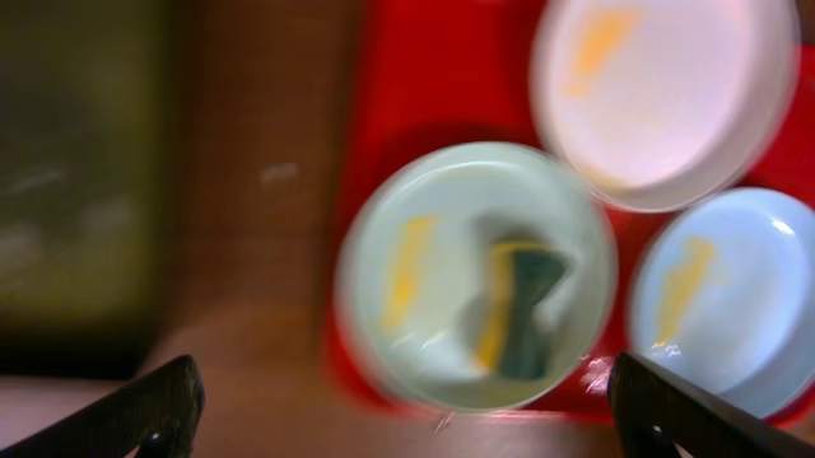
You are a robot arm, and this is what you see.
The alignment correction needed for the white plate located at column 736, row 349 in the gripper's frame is 10.9 inches to the right and 6.7 inches down.
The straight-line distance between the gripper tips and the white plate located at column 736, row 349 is 14.9 inches.
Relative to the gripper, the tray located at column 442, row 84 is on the right.
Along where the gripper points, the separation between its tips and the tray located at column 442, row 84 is 8.9 inches.
